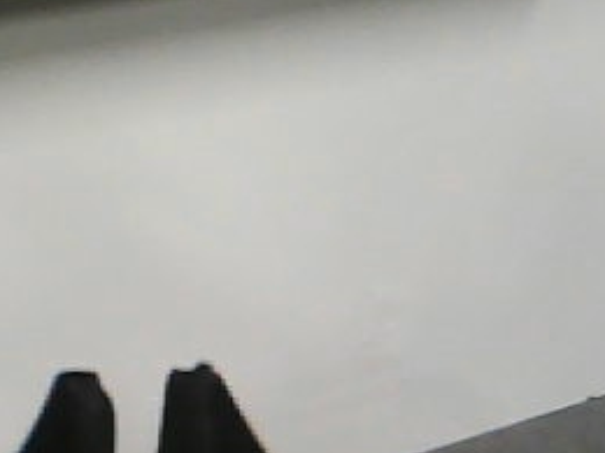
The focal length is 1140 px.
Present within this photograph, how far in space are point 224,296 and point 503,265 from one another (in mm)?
160

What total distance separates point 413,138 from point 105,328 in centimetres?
17.1

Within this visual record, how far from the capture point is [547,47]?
57.5 centimetres

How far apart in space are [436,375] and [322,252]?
0.368 ft

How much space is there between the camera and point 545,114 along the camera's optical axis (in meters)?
0.592

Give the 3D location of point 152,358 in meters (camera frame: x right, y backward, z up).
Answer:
(-0.070, -0.536, -0.062)

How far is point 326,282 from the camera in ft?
1.861

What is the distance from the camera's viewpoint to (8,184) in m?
0.463

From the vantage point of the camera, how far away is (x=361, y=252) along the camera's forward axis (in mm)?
570

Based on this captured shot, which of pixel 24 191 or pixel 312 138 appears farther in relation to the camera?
pixel 312 138

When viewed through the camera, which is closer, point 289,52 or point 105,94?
point 105,94

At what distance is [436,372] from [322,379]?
0.069m

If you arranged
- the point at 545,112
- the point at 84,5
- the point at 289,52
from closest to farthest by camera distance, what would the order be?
the point at 84,5 → the point at 289,52 → the point at 545,112

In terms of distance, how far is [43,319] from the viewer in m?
0.498

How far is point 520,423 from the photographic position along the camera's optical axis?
0.669 metres

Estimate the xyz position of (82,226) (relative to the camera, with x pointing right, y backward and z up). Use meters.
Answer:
(-0.094, -0.489, -0.001)

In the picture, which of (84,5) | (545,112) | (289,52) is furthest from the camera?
(545,112)

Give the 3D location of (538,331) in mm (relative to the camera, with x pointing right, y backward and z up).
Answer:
(125, -651, -55)

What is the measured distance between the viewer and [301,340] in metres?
0.574

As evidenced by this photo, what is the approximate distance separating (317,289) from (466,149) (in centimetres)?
10.0

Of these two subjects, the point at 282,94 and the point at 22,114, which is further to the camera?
the point at 282,94

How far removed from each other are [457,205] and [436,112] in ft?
0.176

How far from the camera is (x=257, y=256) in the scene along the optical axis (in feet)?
1.775
